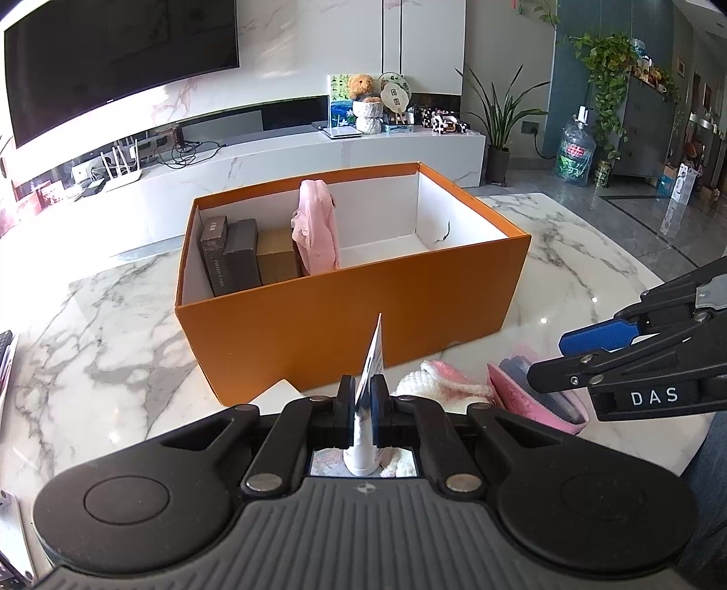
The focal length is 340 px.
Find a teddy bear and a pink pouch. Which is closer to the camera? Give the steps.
Teddy bear: at (362, 89), depth ≈ 136.9 cm
Pink pouch: at (315, 229), depth ≈ 34.4 cm
Comparison: 34.4 < 136.9
Closer: pink pouch
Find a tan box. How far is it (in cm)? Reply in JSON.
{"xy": [277, 261], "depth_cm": 36.6}
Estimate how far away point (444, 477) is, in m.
0.060
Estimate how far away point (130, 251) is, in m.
1.288
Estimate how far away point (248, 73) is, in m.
1.237
